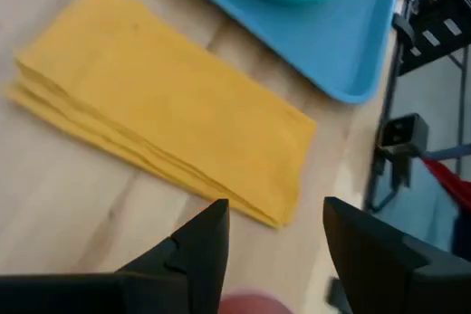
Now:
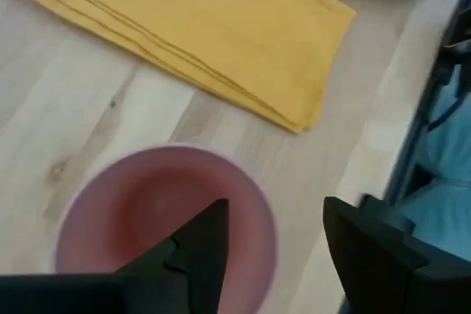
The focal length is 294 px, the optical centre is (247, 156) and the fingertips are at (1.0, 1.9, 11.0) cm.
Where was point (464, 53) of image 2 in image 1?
[393, 154]
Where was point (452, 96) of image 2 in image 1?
[388, 186]
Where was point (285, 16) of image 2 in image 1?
[263, 126]
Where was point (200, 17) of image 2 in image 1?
[194, 129]
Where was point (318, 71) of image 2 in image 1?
[290, 173]
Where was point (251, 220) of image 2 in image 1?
out of view
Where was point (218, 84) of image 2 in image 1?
[210, 189]
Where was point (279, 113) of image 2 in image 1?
[261, 212]
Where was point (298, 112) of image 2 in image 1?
[277, 210]
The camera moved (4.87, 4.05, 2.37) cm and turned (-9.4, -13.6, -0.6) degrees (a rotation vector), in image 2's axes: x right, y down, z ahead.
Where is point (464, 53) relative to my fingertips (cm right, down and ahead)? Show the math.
In image 1: (393, 154)
Lens distortion: small
Corrected for the turn = (393, 154) rotated by (9.4, 13.6, 0.6) degrees = (498, 103)
Disparity in y = 103 − 53 = 50 px
Pixels from centre = 103 − 156 = -53 px
Depth = (focal length × move down − pixels from centre × move ahead) ÷ disparity = (294 × 4.05 − (-53) × 2.37) ÷ 50 = (1190.7 − (-125.61)) ÷ 50 = 1316.31 ÷ 50 = 26.3 cm
Right of the camera ≈ 19.7 cm
Down from the camera ≈ -9.4 cm
From the fingertips = (right, down, depth) − fingertips = (19.7, -9.4, 26.3) − (1.0, 1.9, 11.0) = (18.7, -11.3, 15.3) cm
Would closing now pinch that exact spot? no
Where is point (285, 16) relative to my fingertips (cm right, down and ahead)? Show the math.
In image 1: (263, 126)
Lens distortion: small
Corrected for the turn = (263, 126) rotated by (9.4, 13.6, 0.6) degrees = (338, 74)
Disparity in y = 74 − 16 = 58 px
Pixels from centre = 74 − 156 = -82 px
Depth = (focal length × move down − pixels from centre × move ahead) ÷ disparity = (294 × 4.05 − (-82) × 2.37) ÷ 58 = (1190.7 − (-194.34)) ÷ 58 = 1385.04 ÷ 58 = 23.9 cm
Right of the camera = (x − centre x) × depth ÷ focal length = (285 − 247) × 23.9 ÷ 294 = 3.1 cm
Down from the camera = (y − centre y) × depth ÷ focal length = (16 − 156) × 23.9 ÷ 294 = -11.4 cm
From the fingertips = (right, down, depth) − fingertips = (3.1, -11.4, 23.9) − (1.0, 1.9, 11.0) = (2.1, -13.3, 12.9) cm
Would closing now pinch that exact spot? no
